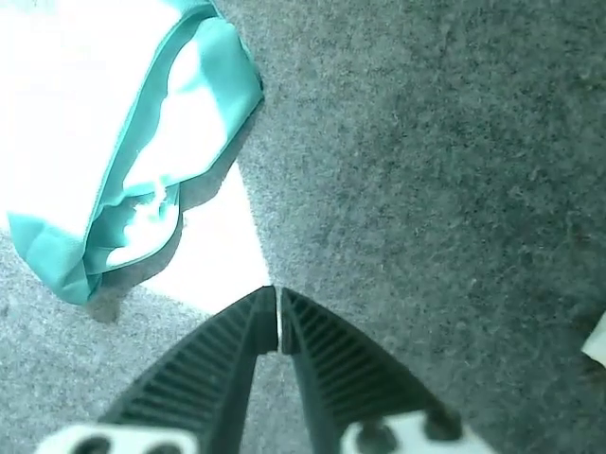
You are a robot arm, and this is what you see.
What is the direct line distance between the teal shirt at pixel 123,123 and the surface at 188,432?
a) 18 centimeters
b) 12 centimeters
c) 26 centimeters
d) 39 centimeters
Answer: a)
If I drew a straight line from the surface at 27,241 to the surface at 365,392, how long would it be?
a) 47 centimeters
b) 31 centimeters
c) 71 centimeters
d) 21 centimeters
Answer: d)
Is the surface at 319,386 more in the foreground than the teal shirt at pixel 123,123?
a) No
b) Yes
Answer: b)
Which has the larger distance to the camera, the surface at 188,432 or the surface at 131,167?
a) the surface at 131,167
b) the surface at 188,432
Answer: a)
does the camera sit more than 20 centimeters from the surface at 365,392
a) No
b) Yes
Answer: a)
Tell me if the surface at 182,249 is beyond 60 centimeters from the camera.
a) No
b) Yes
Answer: a)
